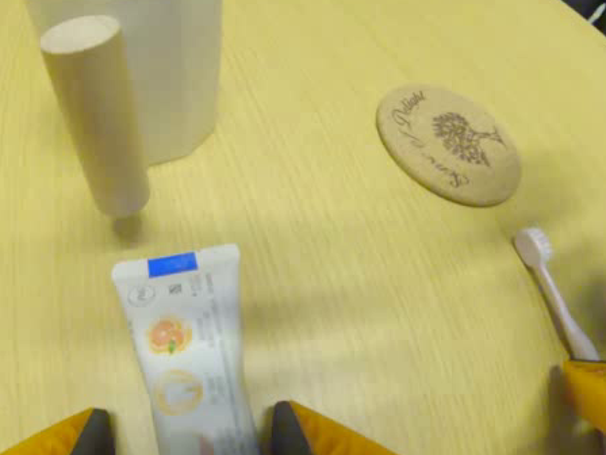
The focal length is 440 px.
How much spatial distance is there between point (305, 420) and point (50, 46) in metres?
0.147

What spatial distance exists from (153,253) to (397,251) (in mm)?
109

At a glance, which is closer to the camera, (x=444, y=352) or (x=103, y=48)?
(x=103, y=48)

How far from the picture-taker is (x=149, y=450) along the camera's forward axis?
13.1 cm

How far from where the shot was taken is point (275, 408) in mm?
140

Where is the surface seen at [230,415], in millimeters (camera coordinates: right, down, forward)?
(-21, 72, 133)

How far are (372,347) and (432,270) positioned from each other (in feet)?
0.170

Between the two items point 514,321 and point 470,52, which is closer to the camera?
point 514,321

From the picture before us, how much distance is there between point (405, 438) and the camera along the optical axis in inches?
6.08

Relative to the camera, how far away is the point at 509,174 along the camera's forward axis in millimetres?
242

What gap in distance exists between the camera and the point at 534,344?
18.9 cm

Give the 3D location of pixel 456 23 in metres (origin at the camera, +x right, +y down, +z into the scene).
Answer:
(0.151, -0.203, 0.335)

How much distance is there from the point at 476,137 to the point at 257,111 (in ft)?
0.448

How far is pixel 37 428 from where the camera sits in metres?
0.123

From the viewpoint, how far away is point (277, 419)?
0.132 meters

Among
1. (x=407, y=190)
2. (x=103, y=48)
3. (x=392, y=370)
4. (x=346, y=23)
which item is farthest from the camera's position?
(x=346, y=23)

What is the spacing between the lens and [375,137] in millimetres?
232
